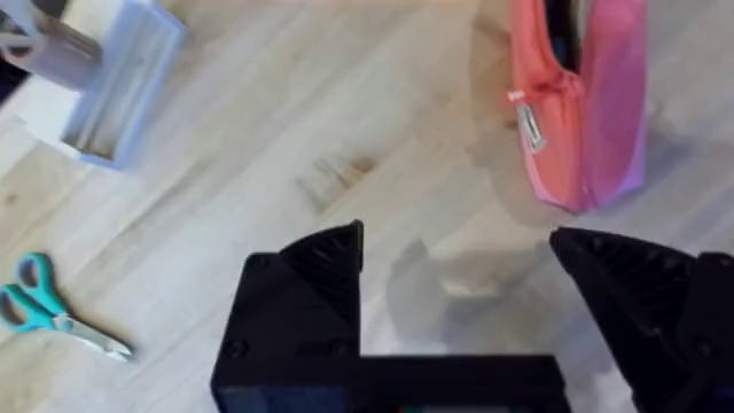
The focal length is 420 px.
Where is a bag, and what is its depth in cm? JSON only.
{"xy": [579, 85], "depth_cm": 25.5}
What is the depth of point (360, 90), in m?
0.406
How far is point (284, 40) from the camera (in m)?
0.440
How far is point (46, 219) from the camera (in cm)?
49.5
